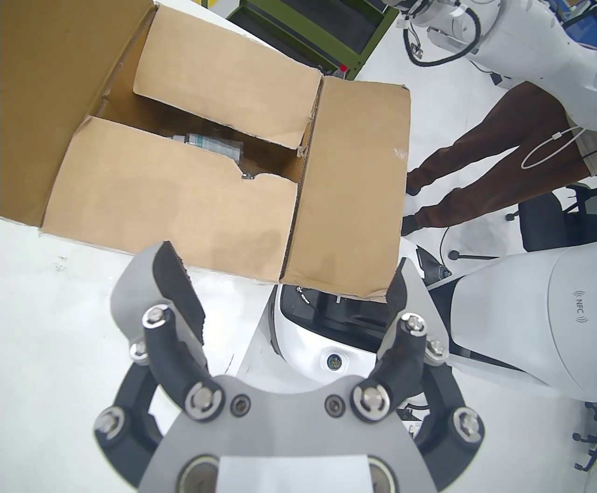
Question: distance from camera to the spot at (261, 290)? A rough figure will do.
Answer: Along the camera's viewing axis, the spot at (261, 290) is 40 cm out.

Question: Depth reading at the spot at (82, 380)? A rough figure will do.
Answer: The distance from the camera to the spot at (82, 380) is 30 cm.

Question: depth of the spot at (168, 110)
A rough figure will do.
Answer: Seen from the camera, the spot at (168, 110) lies at a depth of 36 cm.

